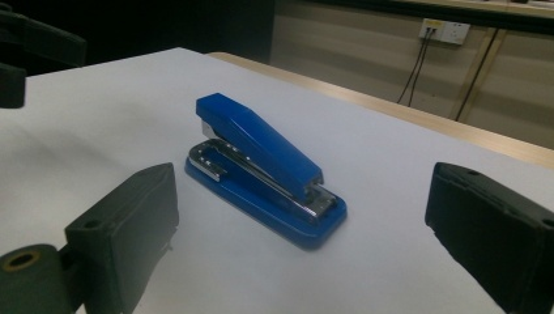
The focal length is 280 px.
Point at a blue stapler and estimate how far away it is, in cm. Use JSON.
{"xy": [247, 164], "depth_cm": 20.7}
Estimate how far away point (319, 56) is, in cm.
150.5
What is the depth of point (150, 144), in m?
0.267
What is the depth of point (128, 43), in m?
0.776
